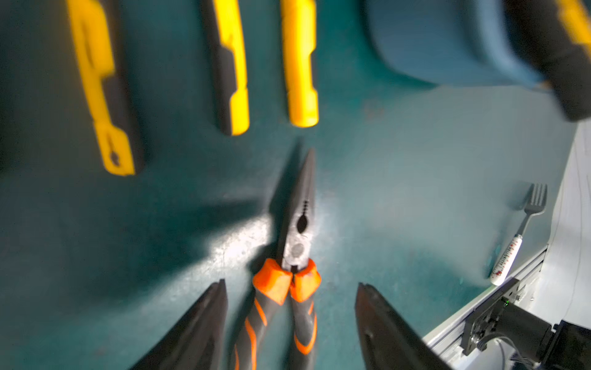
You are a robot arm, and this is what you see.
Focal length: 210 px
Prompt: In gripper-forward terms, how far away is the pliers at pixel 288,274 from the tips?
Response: 2.3 centimeters.

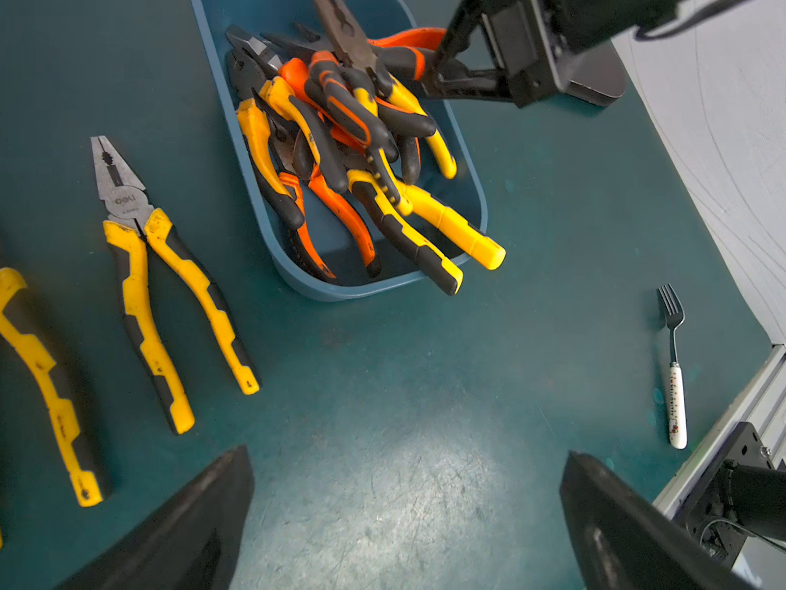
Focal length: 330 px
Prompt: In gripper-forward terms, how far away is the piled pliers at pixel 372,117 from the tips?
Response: 15.5 centimeters.

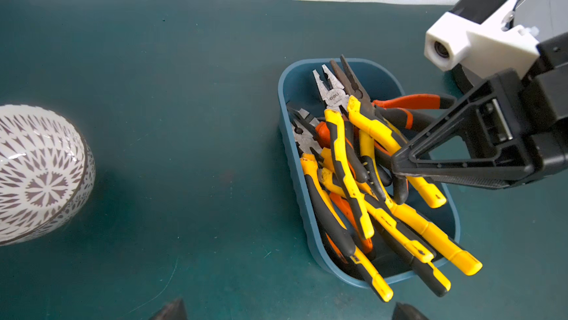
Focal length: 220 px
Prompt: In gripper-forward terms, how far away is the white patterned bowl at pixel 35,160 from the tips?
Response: 14.2 centimeters.

